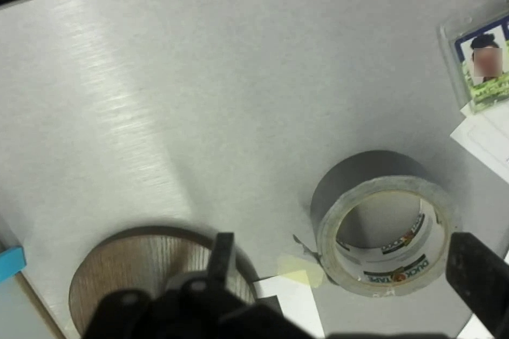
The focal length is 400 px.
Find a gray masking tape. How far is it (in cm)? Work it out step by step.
Location: (389, 270)
Opposite edges: (371, 151), (399, 295)
Size in pixels = √((399 - 371)² + (295 - 151)²) = 147 px
Real size ≈ 11.4 cm
Distance from the camera = focal length × real size / size in pixels = 400 × 11.4 / 147 = 31.0 cm
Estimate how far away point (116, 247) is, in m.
0.333
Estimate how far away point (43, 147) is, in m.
0.310
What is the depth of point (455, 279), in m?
0.152
